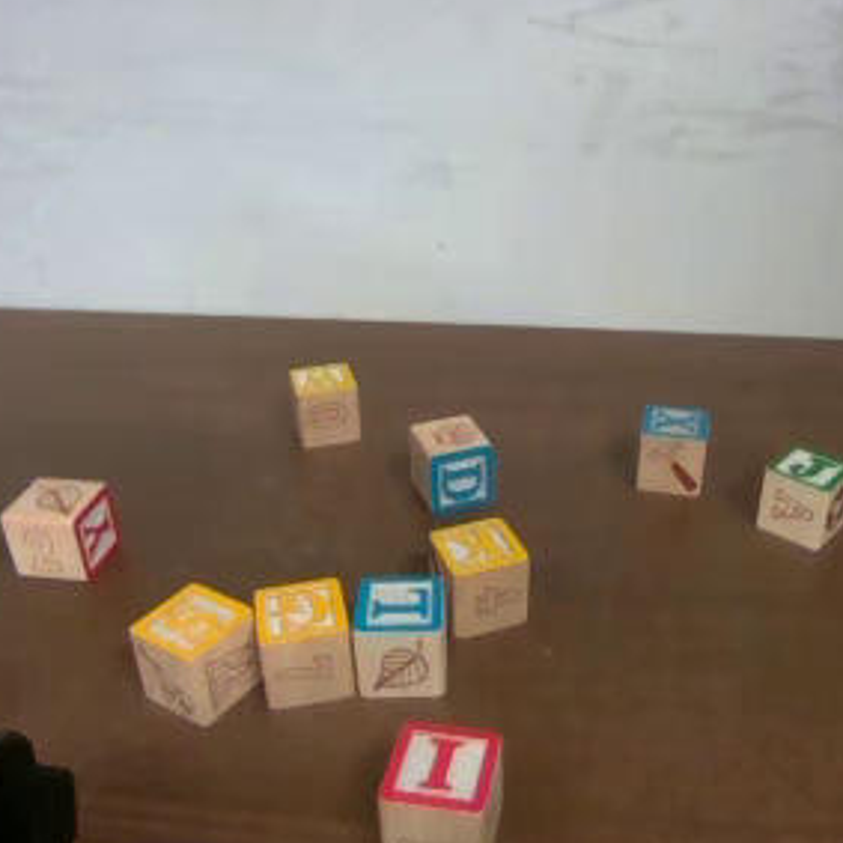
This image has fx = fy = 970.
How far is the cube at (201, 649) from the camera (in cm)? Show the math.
True span ≈ 4.7 cm
Edges: (147, 695), (248, 611)
Span in the image = sqrt((248 - 147)^2 + (695 - 611)^2) = 131 px
Distance = focal length * true span / span in the image = 970 * 4.7 / 131 = 34.8 cm
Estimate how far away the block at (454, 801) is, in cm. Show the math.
True span ≈ 3.2 cm
Edges: (382, 792), (498, 808)
Span in the image = sqrt((498 - 382)^2 + (808 - 792)^2) = 117 px
Distance = focal length * true span / span in the image = 970 * 3.2 / 117 = 26.5 cm
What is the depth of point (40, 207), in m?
0.612
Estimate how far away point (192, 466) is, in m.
0.474
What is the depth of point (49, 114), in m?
0.582
